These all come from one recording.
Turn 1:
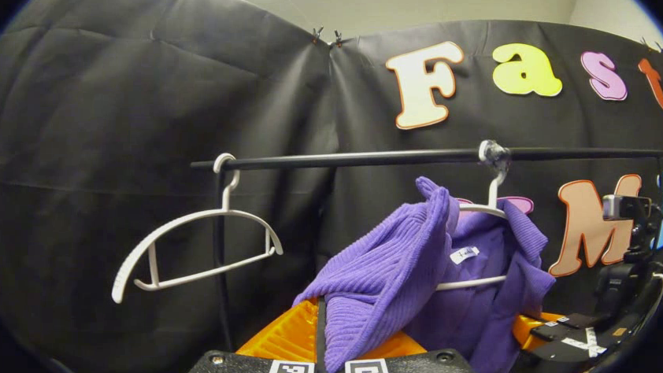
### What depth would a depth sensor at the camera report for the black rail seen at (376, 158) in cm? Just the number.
29.0

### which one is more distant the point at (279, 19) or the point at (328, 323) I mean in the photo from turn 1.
point at (279, 19)

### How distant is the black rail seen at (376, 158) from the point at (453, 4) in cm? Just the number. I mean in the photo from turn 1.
109.3

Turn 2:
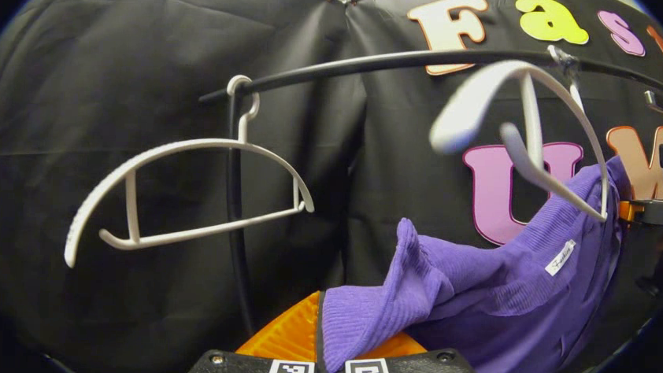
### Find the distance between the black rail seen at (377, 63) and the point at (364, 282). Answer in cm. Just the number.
68.4

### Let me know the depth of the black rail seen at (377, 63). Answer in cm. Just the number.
20.8

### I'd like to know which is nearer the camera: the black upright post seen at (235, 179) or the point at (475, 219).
black upright post seen at (235, 179)

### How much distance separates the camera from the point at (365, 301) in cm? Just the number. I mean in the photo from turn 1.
11.5

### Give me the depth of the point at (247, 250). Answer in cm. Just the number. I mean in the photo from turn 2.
44.9

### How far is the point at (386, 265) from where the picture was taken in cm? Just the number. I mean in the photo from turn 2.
67.1

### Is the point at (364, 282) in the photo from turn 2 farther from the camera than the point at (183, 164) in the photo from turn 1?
yes

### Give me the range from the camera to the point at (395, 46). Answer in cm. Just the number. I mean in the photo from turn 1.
84.4

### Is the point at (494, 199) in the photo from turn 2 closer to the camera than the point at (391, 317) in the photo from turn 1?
no

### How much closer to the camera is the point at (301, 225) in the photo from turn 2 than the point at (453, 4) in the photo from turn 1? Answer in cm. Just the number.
16.9

